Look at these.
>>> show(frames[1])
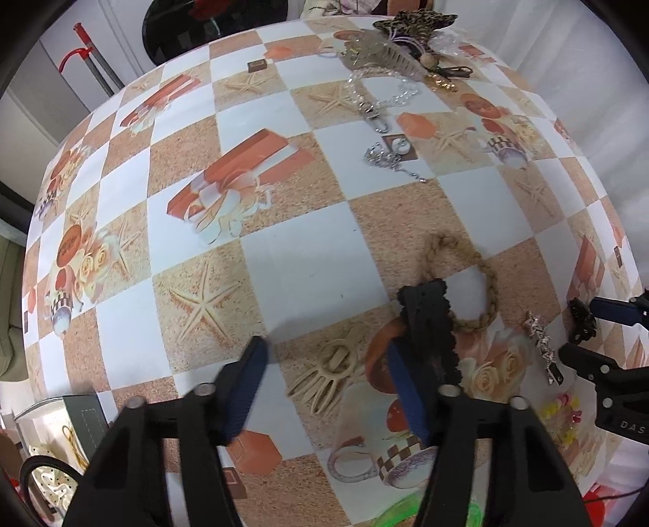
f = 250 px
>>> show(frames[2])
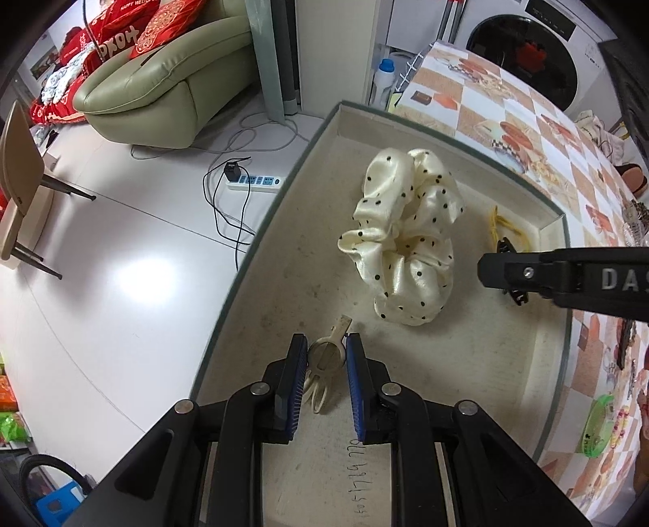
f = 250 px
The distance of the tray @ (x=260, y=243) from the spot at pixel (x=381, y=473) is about 15 centimeters.
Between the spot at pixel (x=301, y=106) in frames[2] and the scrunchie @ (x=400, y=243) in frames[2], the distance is 105 centimeters.
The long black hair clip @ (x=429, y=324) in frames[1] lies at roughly 12 centimeters from the camera.
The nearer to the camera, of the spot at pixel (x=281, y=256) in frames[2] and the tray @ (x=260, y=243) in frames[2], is the tray @ (x=260, y=243) in frames[2].
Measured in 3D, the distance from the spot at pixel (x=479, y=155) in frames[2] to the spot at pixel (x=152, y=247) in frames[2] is 97 centimeters.
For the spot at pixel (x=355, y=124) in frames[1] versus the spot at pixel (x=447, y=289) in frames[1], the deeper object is the spot at pixel (x=355, y=124) in frames[1].
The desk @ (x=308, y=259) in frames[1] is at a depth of 13 centimeters.
